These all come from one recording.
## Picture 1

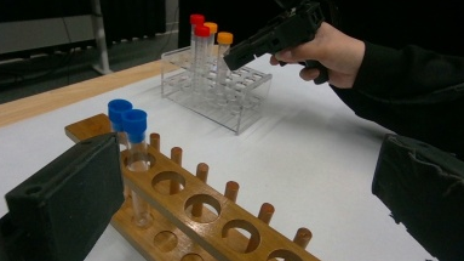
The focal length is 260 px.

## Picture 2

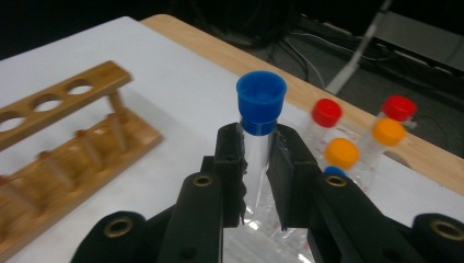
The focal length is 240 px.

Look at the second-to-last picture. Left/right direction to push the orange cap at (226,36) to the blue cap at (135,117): left.
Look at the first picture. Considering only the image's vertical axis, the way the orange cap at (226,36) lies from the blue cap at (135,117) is up.
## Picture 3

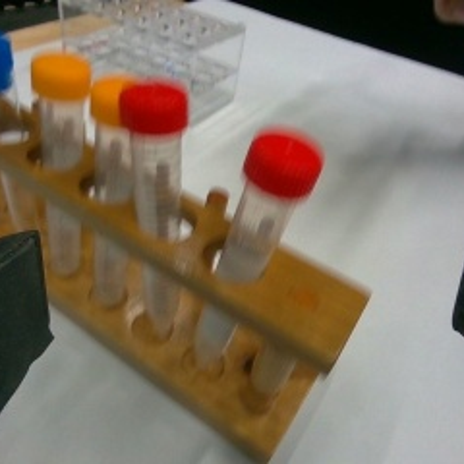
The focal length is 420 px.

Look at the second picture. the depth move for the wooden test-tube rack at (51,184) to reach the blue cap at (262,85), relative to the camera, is closer
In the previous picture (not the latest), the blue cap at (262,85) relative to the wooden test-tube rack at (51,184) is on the right.
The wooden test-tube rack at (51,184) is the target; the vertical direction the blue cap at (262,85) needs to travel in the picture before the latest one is down.
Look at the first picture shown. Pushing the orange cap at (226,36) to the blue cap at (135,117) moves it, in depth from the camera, closer
